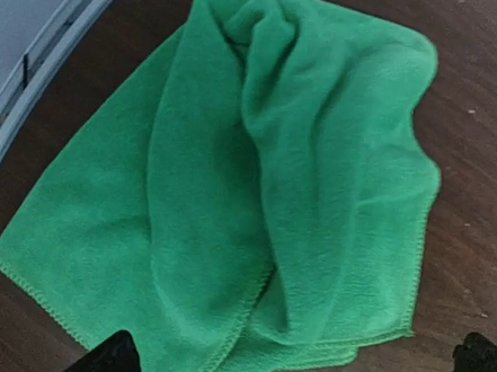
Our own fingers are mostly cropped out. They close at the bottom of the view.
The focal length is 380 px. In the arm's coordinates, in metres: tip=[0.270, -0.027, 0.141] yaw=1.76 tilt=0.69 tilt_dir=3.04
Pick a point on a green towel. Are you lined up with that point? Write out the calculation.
Green towel: pixel (232, 214)
Where the gripper would land, going straight down: (252, 306)
Gap right in the picture: about -0.011 m
Gap up in the picture: about 0.050 m
Picture right, in the arm's axes = (cos(yaw), sin(yaw)) = (cos(1.76), sin(1.76)) = (-0.188, 0.982)
Picture up, in the arm's axes = (-sin(yaw), cos(yaw)) = (-0.982, -0.188)
Move = gap right * picture right + gap up * picture up = -0.011 * (-0.188, 0.982) + 0.050 * (-0.982, -0.188) = (-0.047, -0.020) m
New position = tip + move = (0.270, -0.027) + (-0.047, -0.020) = (0.223, -0.047) m
Length of the move = sqrt((-0.047)^2 + (-0.020)^2) = 0.051 m
Lined up (within 0.02 m)? 0.051 >= 0.02, so no
